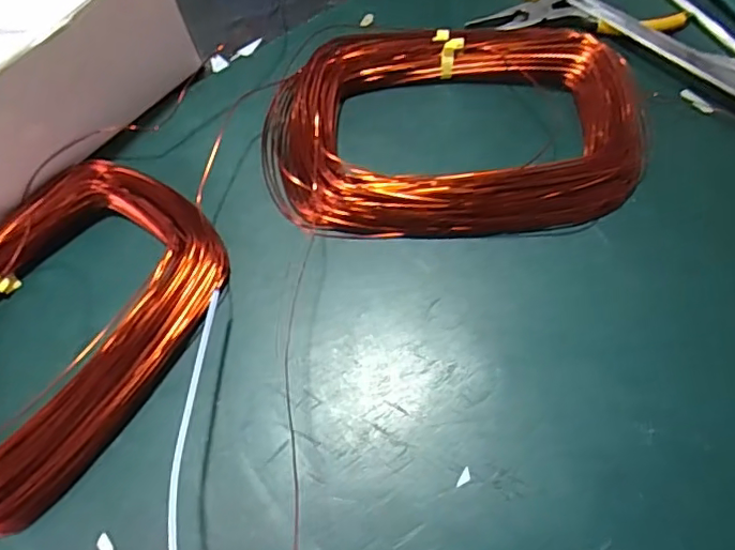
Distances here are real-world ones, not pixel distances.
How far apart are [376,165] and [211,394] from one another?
14.7 centimetres

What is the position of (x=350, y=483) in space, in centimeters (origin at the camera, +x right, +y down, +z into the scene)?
(-0.7, 9.1, 26.0)

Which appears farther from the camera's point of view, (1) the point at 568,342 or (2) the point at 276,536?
(1) the point at 568,342

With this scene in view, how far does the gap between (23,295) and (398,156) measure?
0.207m

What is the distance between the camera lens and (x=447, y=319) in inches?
11.32

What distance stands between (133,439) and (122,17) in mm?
199

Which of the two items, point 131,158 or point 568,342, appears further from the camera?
point 131,158

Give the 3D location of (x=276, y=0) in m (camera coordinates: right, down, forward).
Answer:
(-0.058, -0.175, 0.380)

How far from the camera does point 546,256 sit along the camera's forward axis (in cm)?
29.9

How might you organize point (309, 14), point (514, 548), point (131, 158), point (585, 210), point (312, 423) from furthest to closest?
1. point (309, 14)
2. point (131, 158)
3. point (585, 210)
4. point (312, 423)
5. point (514, 548)

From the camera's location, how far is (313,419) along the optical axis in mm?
269

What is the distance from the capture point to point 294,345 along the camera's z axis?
285 mm

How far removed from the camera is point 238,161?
1.075 ft

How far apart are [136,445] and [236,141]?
166mm

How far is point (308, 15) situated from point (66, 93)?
0.151 meters

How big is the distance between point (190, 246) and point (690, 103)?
0.275 m

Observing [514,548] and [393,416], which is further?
[393,416]

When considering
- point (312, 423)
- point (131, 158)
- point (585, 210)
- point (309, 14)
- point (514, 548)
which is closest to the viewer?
point (514, 548)

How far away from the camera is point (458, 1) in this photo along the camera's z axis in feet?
1.194

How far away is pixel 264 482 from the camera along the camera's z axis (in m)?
0.262

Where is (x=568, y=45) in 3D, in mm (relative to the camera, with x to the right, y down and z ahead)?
(106, -121, 315)

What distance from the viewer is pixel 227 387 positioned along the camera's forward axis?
278 mm

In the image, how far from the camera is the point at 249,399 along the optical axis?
27.6cm
